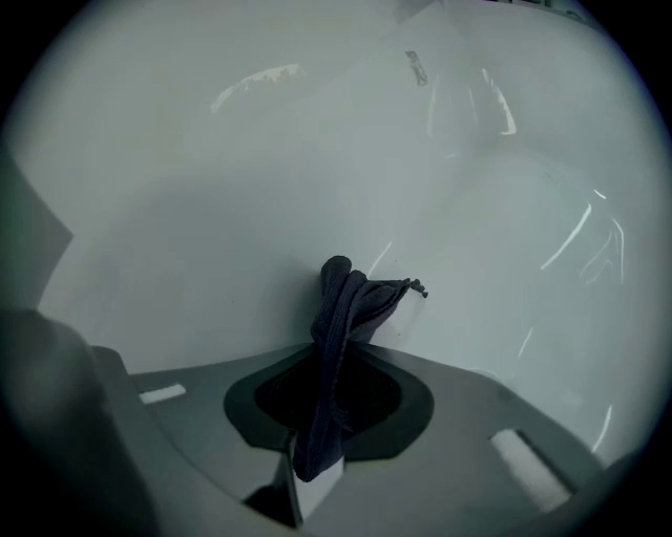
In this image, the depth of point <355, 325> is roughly 0.100 m.
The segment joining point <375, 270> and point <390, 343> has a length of 0.061 m.
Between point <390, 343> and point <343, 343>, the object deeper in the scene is point <390, 343>.
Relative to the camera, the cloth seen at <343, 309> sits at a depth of 0.098 m.
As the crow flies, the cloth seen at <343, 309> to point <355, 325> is 0.014 m.
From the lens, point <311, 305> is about 0.108 m away.
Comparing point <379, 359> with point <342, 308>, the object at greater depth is point <342, 308>.
